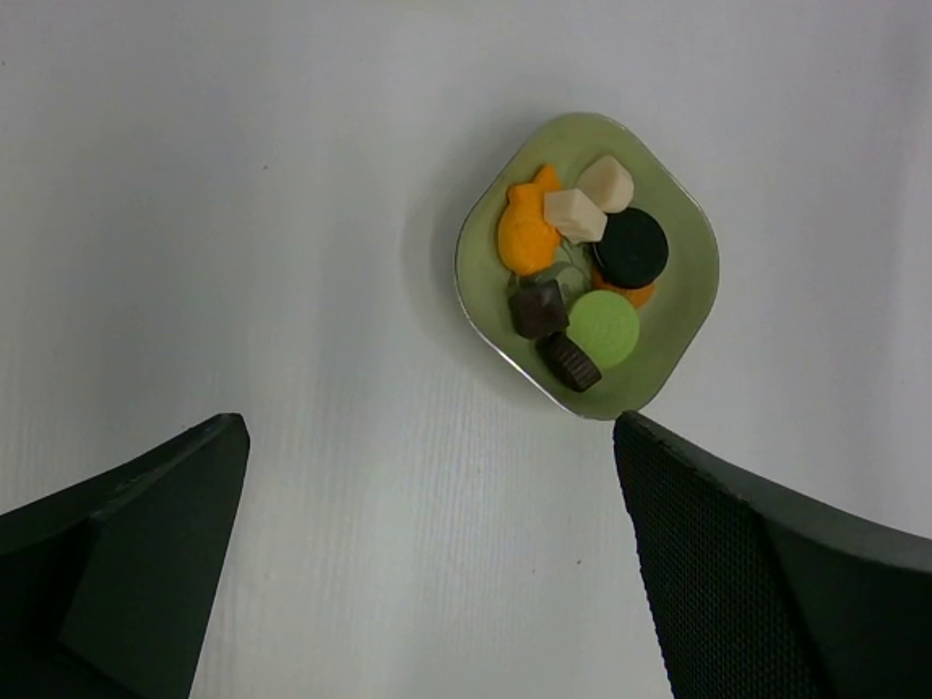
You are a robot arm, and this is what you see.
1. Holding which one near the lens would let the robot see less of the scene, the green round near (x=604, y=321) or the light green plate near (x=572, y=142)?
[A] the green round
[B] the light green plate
B
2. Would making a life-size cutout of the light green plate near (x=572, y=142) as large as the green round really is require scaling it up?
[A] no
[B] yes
A
